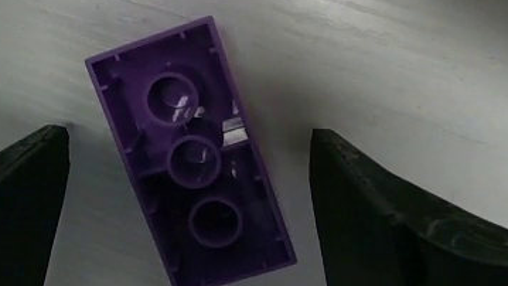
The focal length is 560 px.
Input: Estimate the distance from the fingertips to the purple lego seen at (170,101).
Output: Approximately 1.9 cm.
